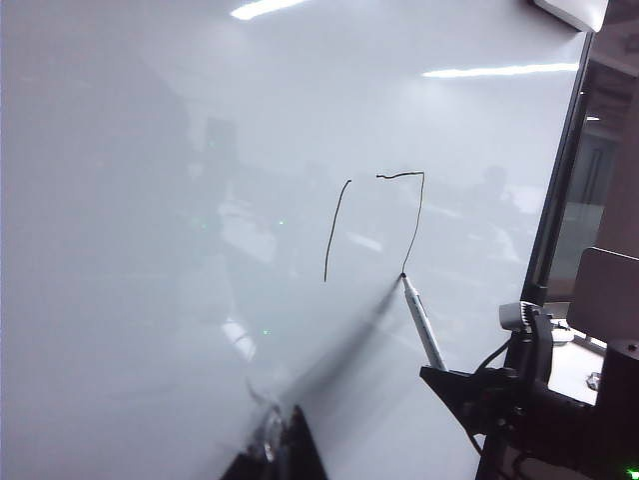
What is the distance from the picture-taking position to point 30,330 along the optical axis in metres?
0.313

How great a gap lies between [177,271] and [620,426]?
35.6cm

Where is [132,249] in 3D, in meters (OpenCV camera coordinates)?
(-0.144, 0.006, 0.336)

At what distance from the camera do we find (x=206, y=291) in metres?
0.377

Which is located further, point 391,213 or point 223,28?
point 391,213

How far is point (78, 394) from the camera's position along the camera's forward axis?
0.342 metres

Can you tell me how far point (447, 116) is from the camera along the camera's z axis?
481 millimetres

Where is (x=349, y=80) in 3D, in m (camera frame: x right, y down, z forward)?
(0.019, -0.142, 0.403)

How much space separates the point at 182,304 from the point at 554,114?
50.1cm

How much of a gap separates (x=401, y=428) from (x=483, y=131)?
1.218 ft

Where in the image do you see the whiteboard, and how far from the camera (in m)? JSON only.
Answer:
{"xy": [119, 201], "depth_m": 0.322}

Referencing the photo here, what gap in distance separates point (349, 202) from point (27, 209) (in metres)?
0.259

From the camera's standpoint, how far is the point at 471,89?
1.609 feet

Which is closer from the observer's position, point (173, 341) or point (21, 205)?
point (21, 205)

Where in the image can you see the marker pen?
(423, 322)

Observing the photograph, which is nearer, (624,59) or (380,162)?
(380,162)

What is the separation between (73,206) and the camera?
307 millimetres

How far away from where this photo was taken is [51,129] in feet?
0.946

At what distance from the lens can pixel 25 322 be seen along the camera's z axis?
0.310 metres
